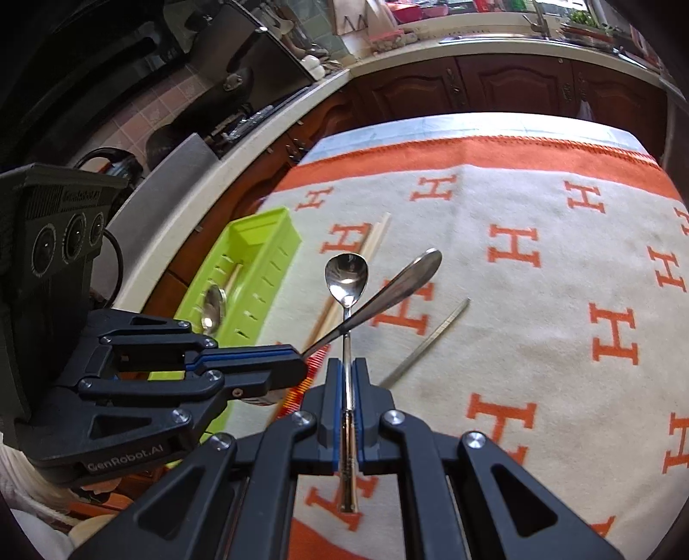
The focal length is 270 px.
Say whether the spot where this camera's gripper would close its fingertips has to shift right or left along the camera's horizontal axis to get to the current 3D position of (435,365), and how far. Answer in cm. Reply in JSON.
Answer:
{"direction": "right", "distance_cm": 6.0}

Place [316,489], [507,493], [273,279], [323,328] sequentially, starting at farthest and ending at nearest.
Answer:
1. [273,279]
2. [323,328]
3. [316,489]
4. [507,493]

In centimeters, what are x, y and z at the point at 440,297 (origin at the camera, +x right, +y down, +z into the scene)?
(7.3, 0.0, 19.4)

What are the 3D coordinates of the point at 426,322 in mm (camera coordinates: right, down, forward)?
(60, 19, 188)

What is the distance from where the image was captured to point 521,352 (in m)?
0.14

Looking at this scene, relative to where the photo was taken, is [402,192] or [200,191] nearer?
[402,192]

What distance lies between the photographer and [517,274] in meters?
0.17

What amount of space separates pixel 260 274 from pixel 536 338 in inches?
9.76

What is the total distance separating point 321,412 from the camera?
8.4 cm

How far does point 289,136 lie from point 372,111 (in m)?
0.42

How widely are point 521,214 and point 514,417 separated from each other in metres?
0.18

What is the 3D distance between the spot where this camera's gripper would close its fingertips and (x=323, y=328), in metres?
0.10

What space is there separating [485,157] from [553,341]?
23.8 centimetres

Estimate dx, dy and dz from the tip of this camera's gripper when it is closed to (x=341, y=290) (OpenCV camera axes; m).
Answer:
(-0.004, -0.040, 0.026)

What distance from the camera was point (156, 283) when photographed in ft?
1.19

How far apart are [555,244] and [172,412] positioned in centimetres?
27.1

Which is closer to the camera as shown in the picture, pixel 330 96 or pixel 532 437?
pixel 532 437

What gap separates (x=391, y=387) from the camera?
6.79 inches

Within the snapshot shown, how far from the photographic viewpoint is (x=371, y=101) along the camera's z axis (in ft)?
2.37

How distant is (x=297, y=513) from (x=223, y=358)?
13.3cm

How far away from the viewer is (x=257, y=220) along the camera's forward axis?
32.0 centimetres

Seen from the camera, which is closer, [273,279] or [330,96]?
[273,279]

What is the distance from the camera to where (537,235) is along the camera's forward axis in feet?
0.59

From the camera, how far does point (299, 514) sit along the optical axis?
14.0 cm

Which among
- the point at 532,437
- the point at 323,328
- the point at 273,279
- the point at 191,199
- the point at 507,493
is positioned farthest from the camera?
the point at 191,199

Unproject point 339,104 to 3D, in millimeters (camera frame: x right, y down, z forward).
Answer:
(-18, -589, 650)

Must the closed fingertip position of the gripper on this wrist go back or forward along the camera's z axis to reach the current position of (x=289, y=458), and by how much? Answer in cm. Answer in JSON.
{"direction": "back", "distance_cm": 6.7}
